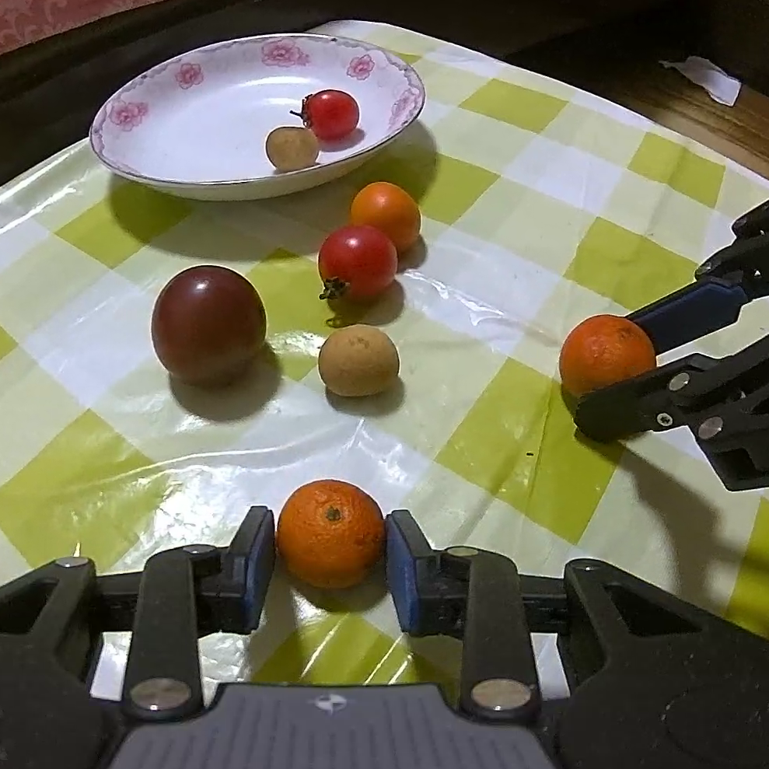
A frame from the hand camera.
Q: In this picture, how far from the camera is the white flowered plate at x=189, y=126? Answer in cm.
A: 31.0 centimetres
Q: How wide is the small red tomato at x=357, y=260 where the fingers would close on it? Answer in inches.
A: 1.2 inches
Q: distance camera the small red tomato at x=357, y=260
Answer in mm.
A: 211 millimetres
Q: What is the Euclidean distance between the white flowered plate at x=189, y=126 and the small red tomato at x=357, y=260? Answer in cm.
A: 17.2 centimetres
